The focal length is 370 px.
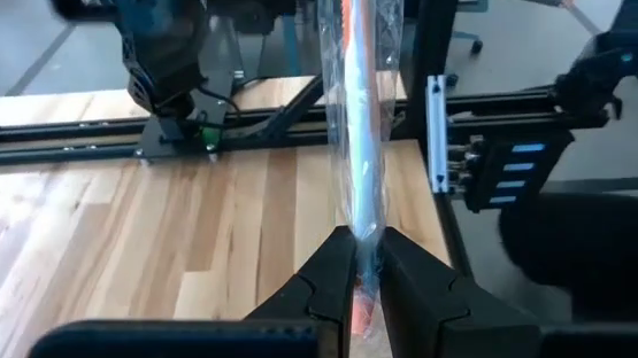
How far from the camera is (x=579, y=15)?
2.136 meters

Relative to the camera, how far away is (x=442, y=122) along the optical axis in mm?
477

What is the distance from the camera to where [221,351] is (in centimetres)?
3.5

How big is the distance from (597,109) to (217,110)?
0.555m

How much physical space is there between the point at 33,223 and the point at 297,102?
403mm

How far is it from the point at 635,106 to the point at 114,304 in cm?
221.3

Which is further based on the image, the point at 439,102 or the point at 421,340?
the point at 439,102

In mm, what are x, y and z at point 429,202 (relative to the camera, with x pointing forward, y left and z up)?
(482, -144, -31)

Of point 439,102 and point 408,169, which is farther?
point 408,169

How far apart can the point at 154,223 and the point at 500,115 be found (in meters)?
0.523

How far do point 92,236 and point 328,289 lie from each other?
526mm

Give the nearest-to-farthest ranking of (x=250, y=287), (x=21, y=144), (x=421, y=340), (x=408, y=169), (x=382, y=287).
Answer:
(x=421, y=340) < (x=382, y=287) < (x=250, y=287) < (x=408, y=169) < (x=21, y=144)

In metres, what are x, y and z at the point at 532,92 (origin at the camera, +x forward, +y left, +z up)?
(0.573, -0.335, 0.136)

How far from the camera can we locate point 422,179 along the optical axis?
50.9 cm

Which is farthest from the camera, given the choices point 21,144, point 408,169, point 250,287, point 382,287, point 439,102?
point 21,144

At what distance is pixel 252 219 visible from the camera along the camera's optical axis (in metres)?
0.491

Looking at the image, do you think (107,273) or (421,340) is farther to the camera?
(107,273)

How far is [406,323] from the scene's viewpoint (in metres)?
0.074

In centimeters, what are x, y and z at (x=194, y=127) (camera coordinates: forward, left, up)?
(56.1, 18.4, 7.6)

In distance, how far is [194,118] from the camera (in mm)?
557

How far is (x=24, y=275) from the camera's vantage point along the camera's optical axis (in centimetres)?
46.5

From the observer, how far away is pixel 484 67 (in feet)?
6.123

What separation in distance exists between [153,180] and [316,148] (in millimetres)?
247
